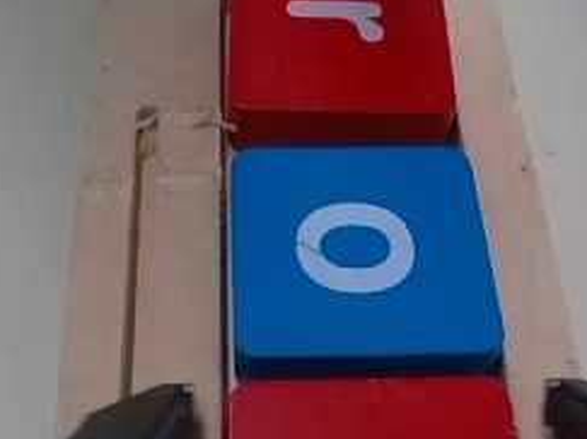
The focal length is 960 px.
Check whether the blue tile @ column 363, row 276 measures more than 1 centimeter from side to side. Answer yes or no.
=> Yes.
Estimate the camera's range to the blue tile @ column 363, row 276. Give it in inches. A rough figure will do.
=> Approx. 4 inches.
